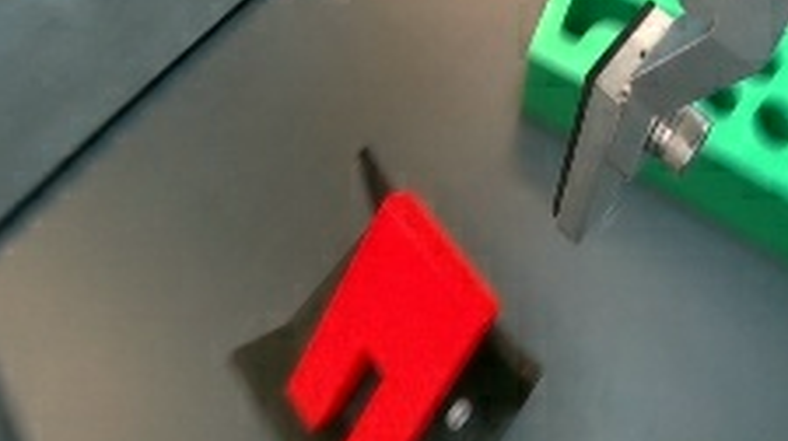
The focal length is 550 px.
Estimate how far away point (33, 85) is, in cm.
34.9
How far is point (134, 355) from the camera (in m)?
0.324
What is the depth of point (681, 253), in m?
0.328
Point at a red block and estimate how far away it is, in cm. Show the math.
Pixel: (411, 309)
Edge pixels: (326, 315), (447, 391)
Size in the image = √((447 - 326)² + (391 - 315)²) = 143 px
True size ≈ 6.8 cm
Depth = focal length · true size / size in the image = 550 · 6.8 / 143 = 26.2 cm
